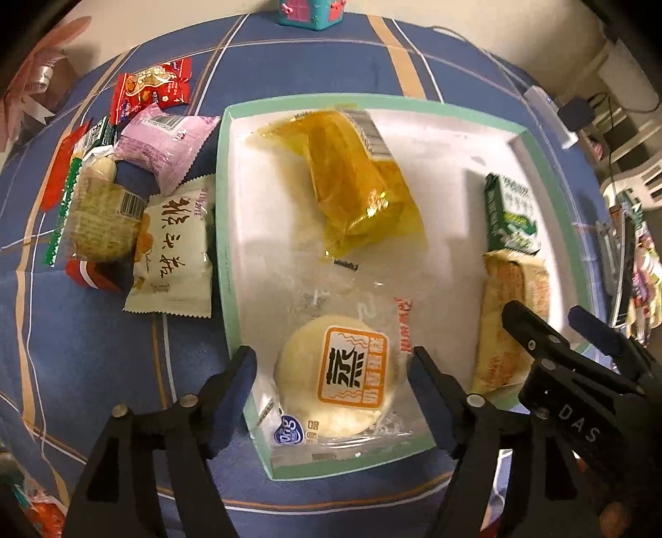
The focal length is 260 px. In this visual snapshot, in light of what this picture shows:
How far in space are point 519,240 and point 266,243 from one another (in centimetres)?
17.1

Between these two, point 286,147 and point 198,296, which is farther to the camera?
point 286,147

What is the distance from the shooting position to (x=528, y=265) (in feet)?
0.42

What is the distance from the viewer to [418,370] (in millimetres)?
94

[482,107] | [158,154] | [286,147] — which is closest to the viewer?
[158,154]

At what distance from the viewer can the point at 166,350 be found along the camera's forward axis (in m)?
0.13

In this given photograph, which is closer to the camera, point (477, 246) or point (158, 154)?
point (158, 154)

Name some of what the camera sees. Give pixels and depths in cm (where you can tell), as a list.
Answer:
- green biscuit packet (513,211): 14.5 cm
- tan packet (494,345): 13.6 cm
- clear wrapper (344,377)
- white packet (174,248): 12.7 cm
- yellow packet (356,182): 11.4 cm

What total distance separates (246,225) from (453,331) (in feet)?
0.49

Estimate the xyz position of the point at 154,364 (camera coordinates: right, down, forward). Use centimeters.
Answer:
(-11.2, 5.1, 12.9)

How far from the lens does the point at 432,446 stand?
0.11 meters

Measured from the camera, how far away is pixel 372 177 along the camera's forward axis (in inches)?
4.41

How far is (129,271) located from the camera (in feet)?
0.43

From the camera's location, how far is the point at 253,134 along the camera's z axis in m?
0.16

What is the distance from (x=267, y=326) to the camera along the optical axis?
139 millimetres

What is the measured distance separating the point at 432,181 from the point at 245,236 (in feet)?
0.46

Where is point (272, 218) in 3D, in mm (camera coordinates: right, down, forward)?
(-35, -40, 150)

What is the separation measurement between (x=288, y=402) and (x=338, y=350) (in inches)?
1.16
